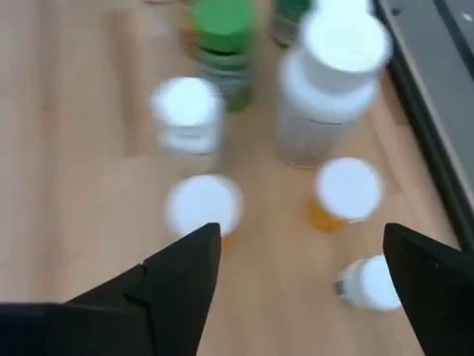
The breadth of the white caps at (348, 188) is about 0.046 metres.
